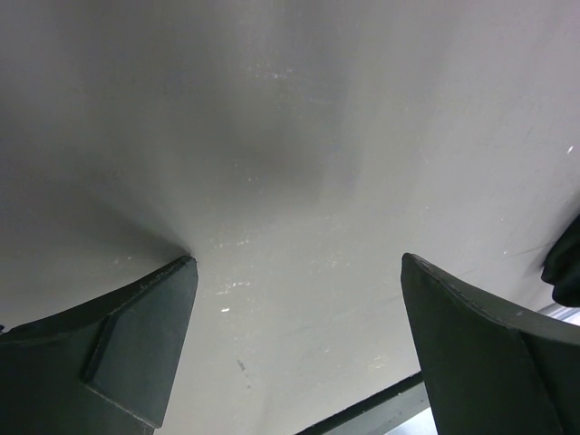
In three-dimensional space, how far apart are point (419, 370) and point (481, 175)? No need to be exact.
Approximately 30 cm.

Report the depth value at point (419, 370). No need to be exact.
Approximately 43 cm.

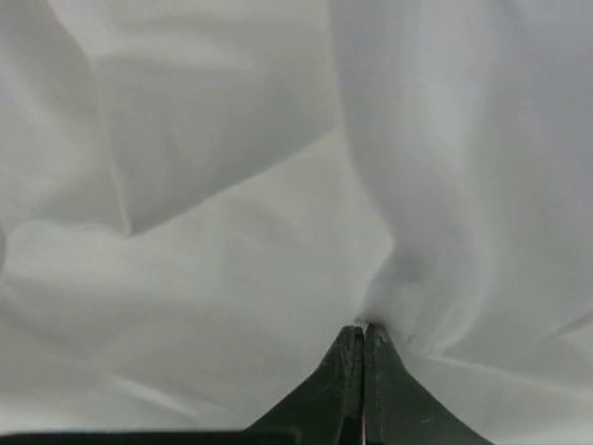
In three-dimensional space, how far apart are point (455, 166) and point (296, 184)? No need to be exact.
Approximately 4 cm.

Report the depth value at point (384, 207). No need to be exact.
Approximately 15 cm.

